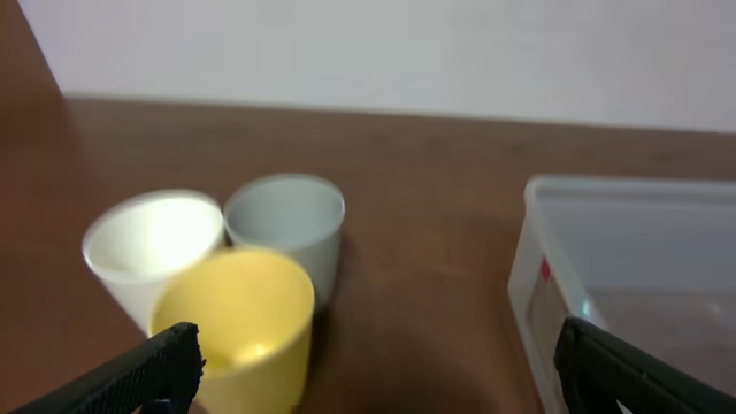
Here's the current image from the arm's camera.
[request] Which way should the camera turn, right or left, for the container near (625, 263) to still be visible after whatever is at the centre of the current view has left the frame?
[reply] right
[request] If this image is rotated 90 degrees counterclockwise, would the yellow cup near (244, 293) end up above or below the gripper?
[reply] below
